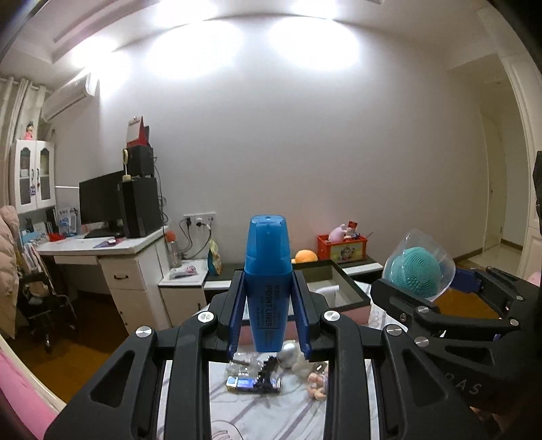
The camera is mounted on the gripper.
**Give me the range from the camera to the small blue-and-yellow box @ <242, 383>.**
23.3 cm.

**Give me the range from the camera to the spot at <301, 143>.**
139.7 cm.

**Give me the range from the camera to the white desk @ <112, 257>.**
91.2 cm.

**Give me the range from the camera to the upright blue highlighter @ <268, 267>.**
10.2 cm.

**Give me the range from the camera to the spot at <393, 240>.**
158.5 cm.

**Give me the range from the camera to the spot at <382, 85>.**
132.9 cm.

